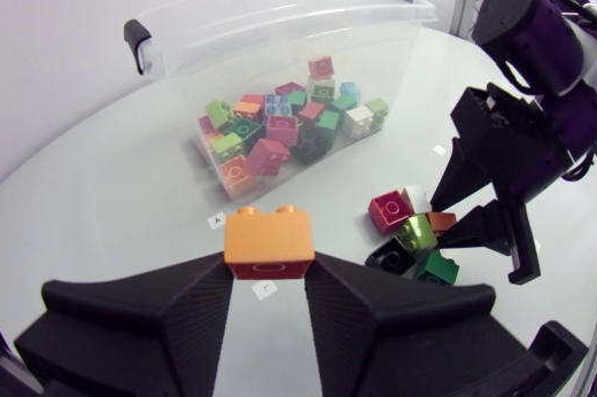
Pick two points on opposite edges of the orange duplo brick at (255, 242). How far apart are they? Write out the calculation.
True span ≈ 3.1 cm
Edges: (224, 242), (311, 242)
Apparent span = 311 - 224 = 87 px
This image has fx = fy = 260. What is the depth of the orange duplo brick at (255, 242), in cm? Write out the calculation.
Distance = focal length * true span / apparent span = 260 * 3.1 / 87 = 9.3 cm
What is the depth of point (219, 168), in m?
0.21
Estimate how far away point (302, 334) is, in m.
0.18
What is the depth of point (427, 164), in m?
0.28
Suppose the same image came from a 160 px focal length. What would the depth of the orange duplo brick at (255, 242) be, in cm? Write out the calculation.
Distance = focal length * true span / apparent span = 160 * 3.1 / 87 = 5.7 cm
